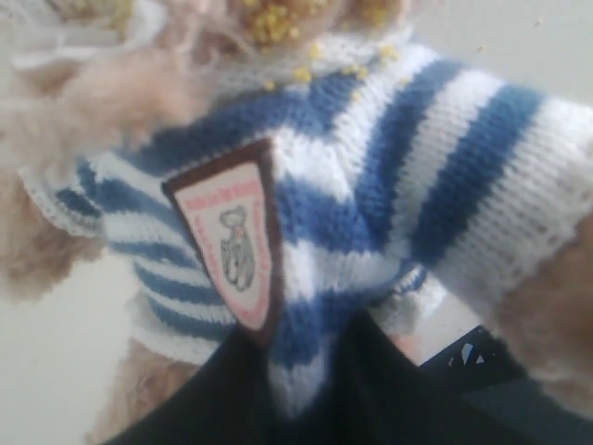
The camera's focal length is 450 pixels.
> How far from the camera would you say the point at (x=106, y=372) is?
It's 29.5 cm away.
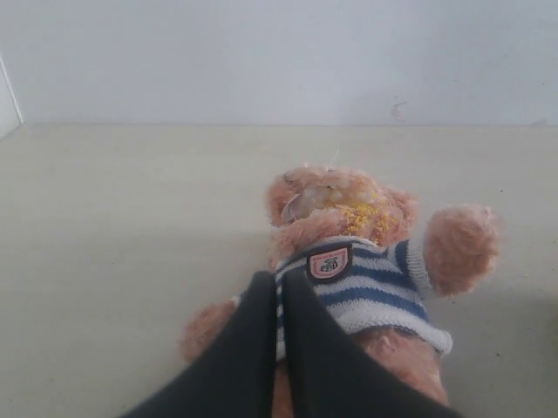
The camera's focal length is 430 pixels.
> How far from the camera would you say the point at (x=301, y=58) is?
It's 62.4 cm away.
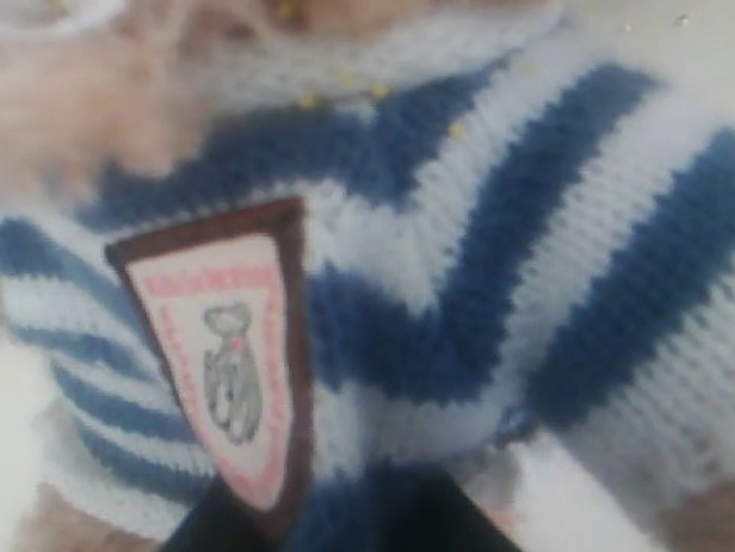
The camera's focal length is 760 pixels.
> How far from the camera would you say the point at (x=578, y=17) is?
It's 24.3 cm away.
